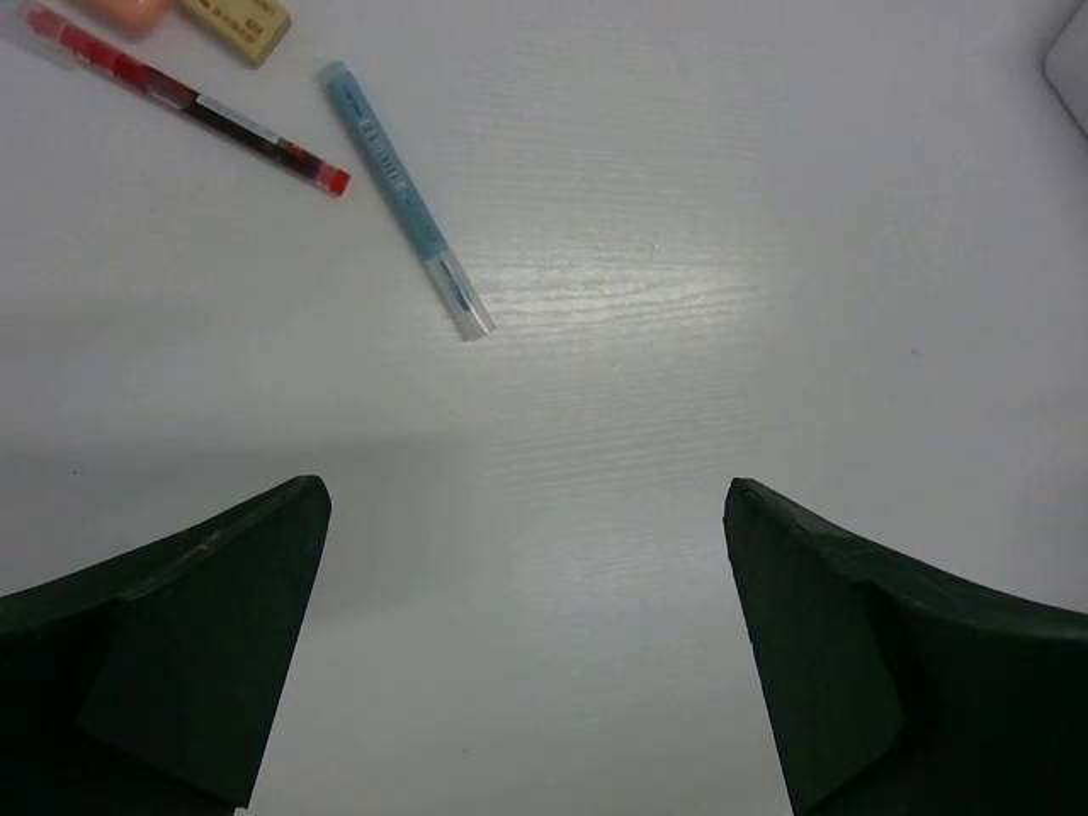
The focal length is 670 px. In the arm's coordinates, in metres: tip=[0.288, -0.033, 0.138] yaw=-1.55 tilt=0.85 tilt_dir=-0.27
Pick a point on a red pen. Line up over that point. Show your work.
Red pen: at (138, 72)
Spot straight below the gripper: (435, 429)
Gap right in the picture: about -0.102 m
Gap up in the picture: about 0.130 m
Picture right, in the arm's axes = (cos(yaw), sin(yaw)) = (cos(-1.55), sin(-1.55)) = (0.021, -1.000)
Picture up, in the arm's axes = (-sin(yaw), cos(yaw)) = (1.000, 0.021)
Move = gap right * picture right + gap up * picture up = -0.102 * (0.021, -1.000) + 0.130 * (1.000, 0.021) = (0.128, 0.105) m
New position = tip + move = (0.288, -0.033) + (0.128, 0.105) = (0.416, 0.072) m
Length of the move = sqrt(0.128^2 + 0.105^2) = 0.166 m
Lined up to begin with (within 0.02 m)? 0.166 >= 0.02, so no
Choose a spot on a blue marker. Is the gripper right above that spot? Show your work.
Blue marker: at (459, 296)
Spot straight below the gripper: (435, 429)
Gap right in the picture: about 0.011 m
Gap up in the picture: about 0.055 m
Picture right, in the arm's axes = (cos(yaw), sin(yaw)) = (cos(-1.55), sin(-1.55)) = (0.021, -1.000)
Picture up, in the arm's axes = (-sin(yaw), cos(yaw)) = (1.000, 0.021)
Move = gap right * picture right + gap up * picture up = 0.011 * (0.021, -1.000) + 0.055 * (1.000, 0.021) = (0.055, -0.010) m
New position = tip + move = (0.288, -0.033) + (0.055, -0.010) = (0.343, -0.043) m
Length of the move = sqrt(0.055^2 + (-0.010)^2) = 0.056 m
Lined up (within 0.02 m)? 0.056 >= 0.02, so no
